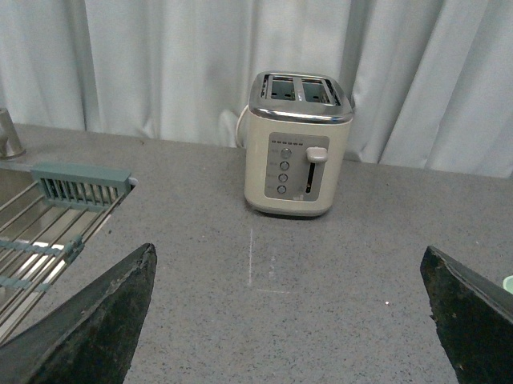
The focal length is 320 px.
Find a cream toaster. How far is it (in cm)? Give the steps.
Position in the image: (300, 111)
Edge pixels: (246, 140), (345, 148)
Span in pixels = √((345 − 246)² + (148 − 140)²) = 99 px
Real span ≈ 14.3 cm
Distance from the camera = focal length × real span / span in pixels = 320 × 14.3 / 99 = 46.2 cm
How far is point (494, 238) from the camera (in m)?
0.53
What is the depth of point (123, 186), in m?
0.60
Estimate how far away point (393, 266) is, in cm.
45.6
